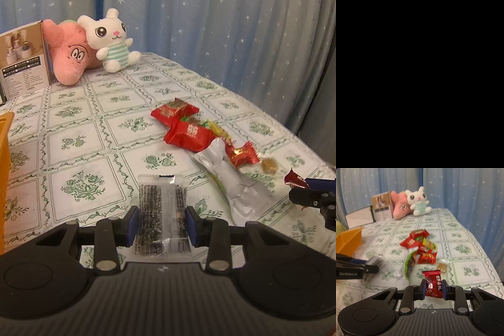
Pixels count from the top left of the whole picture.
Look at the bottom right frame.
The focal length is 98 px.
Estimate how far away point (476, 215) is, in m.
0.72
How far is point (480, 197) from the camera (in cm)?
60.6
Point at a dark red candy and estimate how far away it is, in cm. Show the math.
Location: (433, 284)
Edges: (431, 270), (434, 297)
Size in pixels = sqrt((434 - 431)**2 + (297 - 270)**2) = 27 px
Physical size ~ 4.0 cm
Depth = focal length * physical size / size in pixels = 98 * 4.0 / 27 = 14.5 cm
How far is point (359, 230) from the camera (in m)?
0.33
